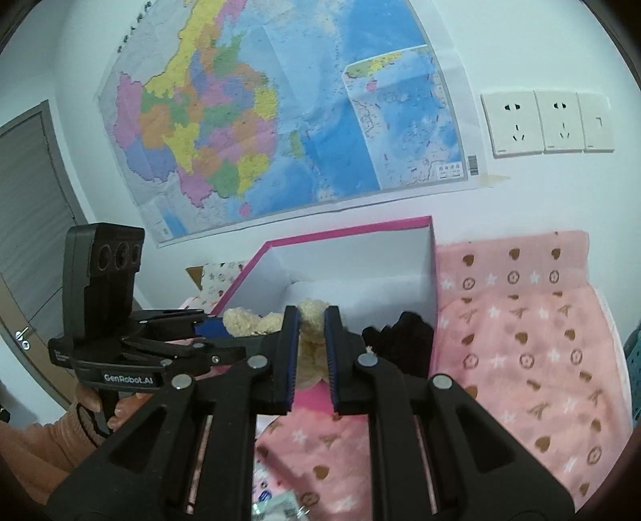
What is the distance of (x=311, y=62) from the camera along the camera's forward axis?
0.27 meters

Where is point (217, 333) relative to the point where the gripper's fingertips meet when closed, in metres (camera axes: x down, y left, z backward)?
(0.029, 0.077, -0.053)

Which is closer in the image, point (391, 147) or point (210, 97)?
point (391, 147)

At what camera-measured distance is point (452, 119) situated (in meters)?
0.25

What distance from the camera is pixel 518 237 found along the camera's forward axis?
27.3 cm

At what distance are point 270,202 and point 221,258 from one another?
0.857ft

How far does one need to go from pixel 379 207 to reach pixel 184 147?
1.393 ft

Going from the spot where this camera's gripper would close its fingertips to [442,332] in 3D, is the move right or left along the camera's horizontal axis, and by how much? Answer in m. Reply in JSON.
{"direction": "right", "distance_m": 0.171}

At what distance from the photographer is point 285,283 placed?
48.7cm

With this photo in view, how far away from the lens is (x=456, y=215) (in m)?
0.32

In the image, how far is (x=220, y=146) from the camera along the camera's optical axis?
1.374 feet

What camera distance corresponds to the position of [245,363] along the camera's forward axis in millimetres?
77

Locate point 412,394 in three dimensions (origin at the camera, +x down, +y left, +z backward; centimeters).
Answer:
(4.5, -3.2, -6.4)

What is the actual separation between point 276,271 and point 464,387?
37.1 cm

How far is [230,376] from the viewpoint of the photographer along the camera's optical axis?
0.231ft

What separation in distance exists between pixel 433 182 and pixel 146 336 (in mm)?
377

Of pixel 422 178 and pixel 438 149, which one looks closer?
pixel 438 149

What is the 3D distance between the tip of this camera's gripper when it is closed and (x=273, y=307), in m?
0.34

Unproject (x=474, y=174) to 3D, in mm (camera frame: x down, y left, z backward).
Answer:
(-107, -225, -273)

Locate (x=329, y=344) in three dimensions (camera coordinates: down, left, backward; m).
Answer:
(0.036, -0.007, -0.091)

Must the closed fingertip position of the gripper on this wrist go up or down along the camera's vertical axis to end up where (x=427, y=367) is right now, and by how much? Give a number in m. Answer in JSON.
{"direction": "down", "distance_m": 0.075}

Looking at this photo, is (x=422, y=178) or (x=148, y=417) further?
(x=422, y=178)

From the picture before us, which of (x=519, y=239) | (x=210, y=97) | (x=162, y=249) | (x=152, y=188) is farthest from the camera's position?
(x=162, y=249)

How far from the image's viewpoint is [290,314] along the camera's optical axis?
11.2 centimetres

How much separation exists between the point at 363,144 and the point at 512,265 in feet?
0.94

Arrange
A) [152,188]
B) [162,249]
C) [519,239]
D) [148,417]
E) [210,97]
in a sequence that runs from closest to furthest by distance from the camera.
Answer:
[148,417], [519,239], [210,97], [152,188], [162,249]

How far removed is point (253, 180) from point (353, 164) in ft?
0.63
